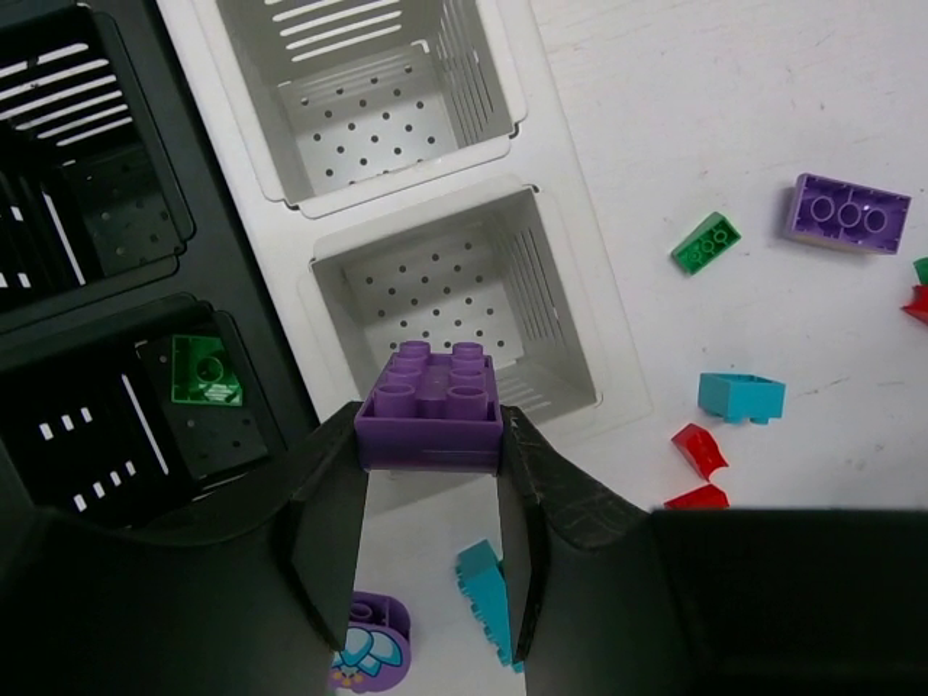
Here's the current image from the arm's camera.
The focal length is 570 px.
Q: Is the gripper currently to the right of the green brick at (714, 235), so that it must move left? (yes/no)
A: No
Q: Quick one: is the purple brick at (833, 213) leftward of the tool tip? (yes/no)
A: No
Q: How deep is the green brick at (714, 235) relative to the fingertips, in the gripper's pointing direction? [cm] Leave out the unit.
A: 16.1
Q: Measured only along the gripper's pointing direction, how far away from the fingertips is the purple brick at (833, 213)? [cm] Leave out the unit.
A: 17.3
